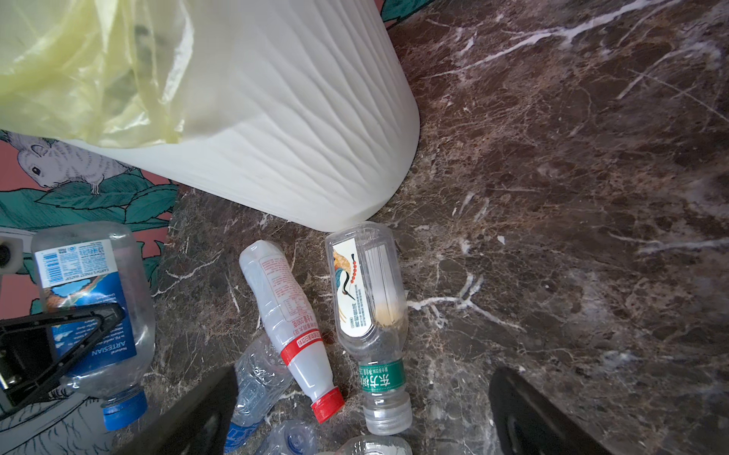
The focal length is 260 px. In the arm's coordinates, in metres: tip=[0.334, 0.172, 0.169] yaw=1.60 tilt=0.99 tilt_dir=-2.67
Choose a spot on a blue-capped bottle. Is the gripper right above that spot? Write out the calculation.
Blue-capped bottle: pixel (78, 268)
Where the gripper would land: (464, 362)
Offset right in the image ≈ -0.259 m
Offset up in the image ≈ 0.067 m
Image right, in the arm's axes = (cos(yaw), sin(yaw)) = (cos(1.60), sin(1.60)) = (-0.029, 1.000)
Image up, in the arm's axes = (-sin(yaw), cos(yaw)) = (-1.000, -0.029)
Move = offset right * image right + offset up * image up = -0.259 * (-0.029, 1.000) + 0.067 * (-1.000, -0.029) = (-0.059, -0.261) m
Goal = tip + move = (0.334, 0.172) + (-0.059, -0.261) = (0.275, -0.089) m
Length of the move = sqrt((-0.059)^2 + (-0.261)^2) = 0.268 m
Lined up (within 0.02 m)? 0.268 >= 0.02, so no
